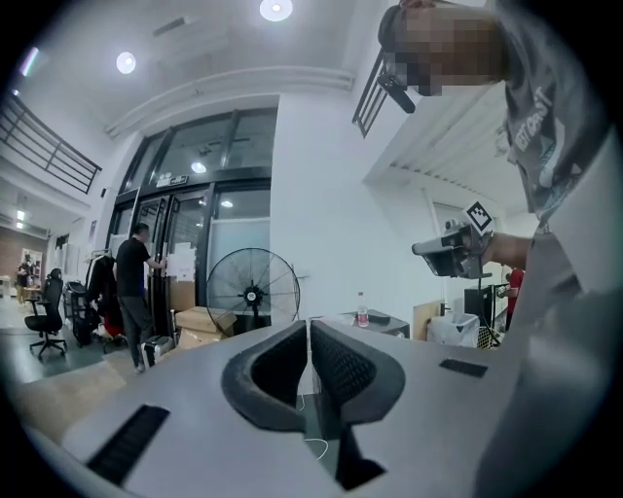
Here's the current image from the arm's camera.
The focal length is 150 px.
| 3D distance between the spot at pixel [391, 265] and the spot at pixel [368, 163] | 1.24 m |
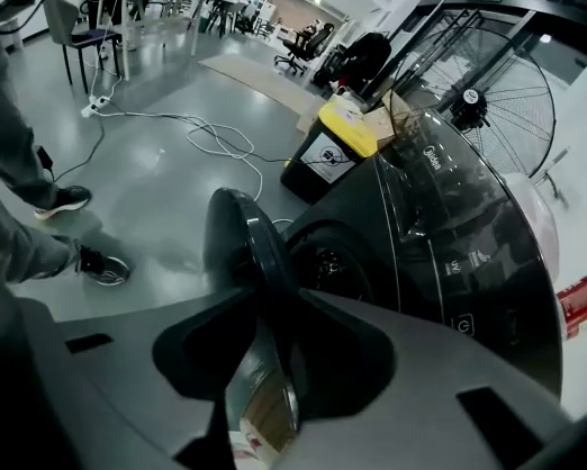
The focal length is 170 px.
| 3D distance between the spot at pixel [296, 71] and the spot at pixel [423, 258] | 3.79 m |
